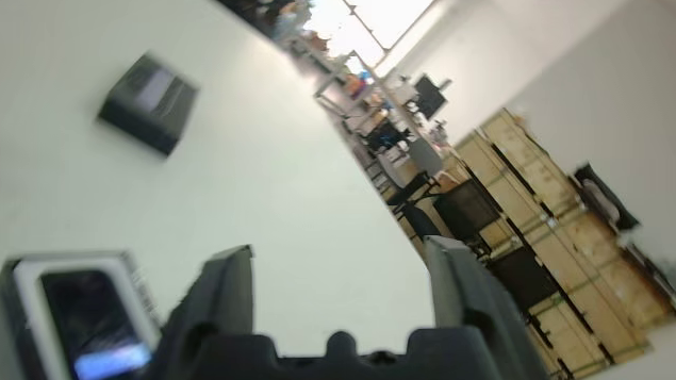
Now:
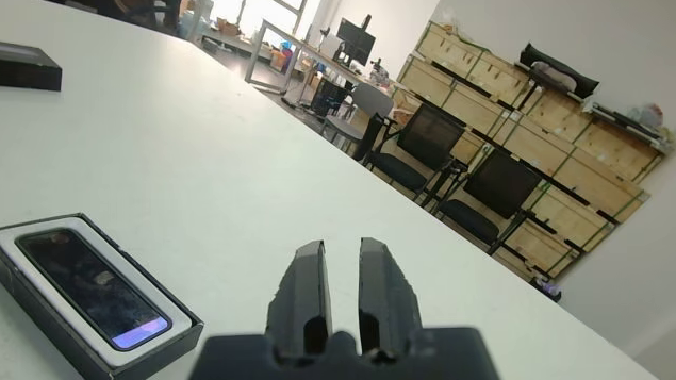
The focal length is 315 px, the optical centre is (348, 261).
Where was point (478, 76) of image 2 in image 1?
[530, 172]
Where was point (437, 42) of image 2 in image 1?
[503, 128]
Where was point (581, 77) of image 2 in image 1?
[625, 211]
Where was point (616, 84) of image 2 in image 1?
[656, 231]
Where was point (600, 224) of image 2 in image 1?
[597, 357]
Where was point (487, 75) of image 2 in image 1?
[538, 175]
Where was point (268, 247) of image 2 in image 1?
[299, 322]
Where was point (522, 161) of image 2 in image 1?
[544, 267]
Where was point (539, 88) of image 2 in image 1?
[582, 206]
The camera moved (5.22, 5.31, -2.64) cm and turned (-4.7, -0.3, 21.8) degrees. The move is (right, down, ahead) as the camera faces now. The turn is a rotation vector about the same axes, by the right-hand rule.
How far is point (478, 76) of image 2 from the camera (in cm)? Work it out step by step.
In image 1: (530, 172)
Lens distortion: small
With the camera's turn undone = (530, 172) rotated by (4.7, 0.3, -21.8) degrees = (486, 79)
Parallax in x = 486 - 478 = 8 px, too small to triangulate
Estimated depth ≈ 257.9 cm
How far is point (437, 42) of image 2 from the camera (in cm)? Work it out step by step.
In image 1: (503, 128)
Lens distortion: small
With the camera's turn undone = (503, 128) rotated by (4.7, 0.3, -21.8) degrees = (444, 45)
Parallax in x = 444 - 437 = 7 px, too small to triangulate
Estimated depth ≈ 271.1 cm
